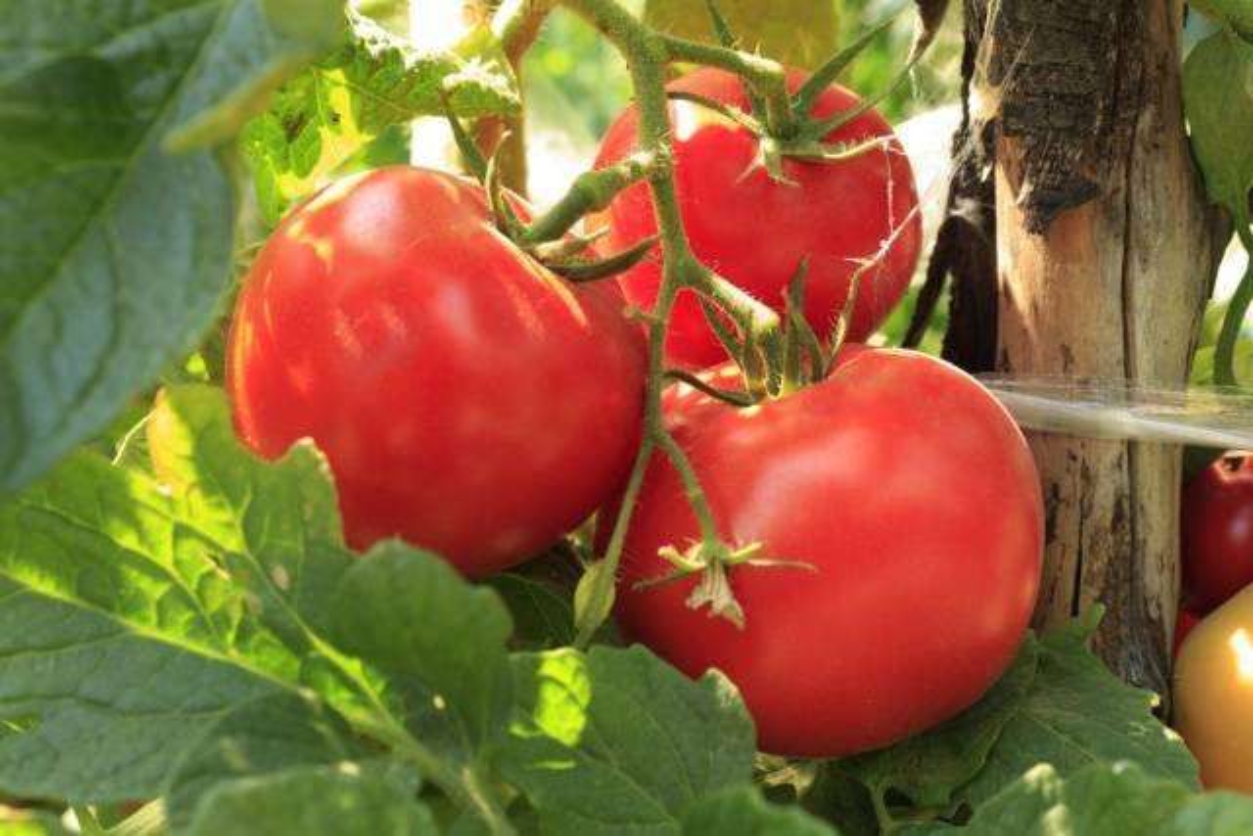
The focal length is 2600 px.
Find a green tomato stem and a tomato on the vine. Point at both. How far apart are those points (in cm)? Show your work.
Green tomato stem: pixel (588, 198), depth ≈ 44.8 cm
Tomato on the vine: pixel (864, 541), depth ≈ 45.5 cm
Difference in the image plane ≈ 7.7 cm
Depth difference = 45.5 - 44.8 = 0.7 cm
Straight-line distance = √(difference in the image plane² + depth difference²) = √(7.7² + 0.7²) = 7.7 cm
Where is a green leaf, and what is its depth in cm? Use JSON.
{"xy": [367, 104], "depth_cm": 51.9}
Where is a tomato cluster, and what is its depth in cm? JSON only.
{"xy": [562, 400], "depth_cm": 44.6}
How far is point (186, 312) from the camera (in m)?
0.354
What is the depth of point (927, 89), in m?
0.653
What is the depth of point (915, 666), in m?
0.461
